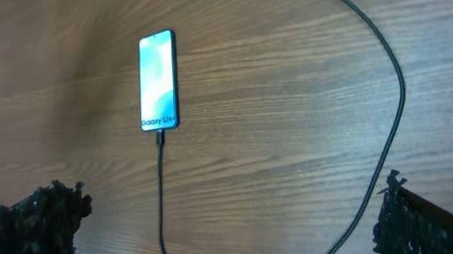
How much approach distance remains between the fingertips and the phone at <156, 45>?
0.421 m

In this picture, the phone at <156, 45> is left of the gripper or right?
left

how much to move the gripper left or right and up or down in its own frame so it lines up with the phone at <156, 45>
left 0.127 m, down 0.081 m

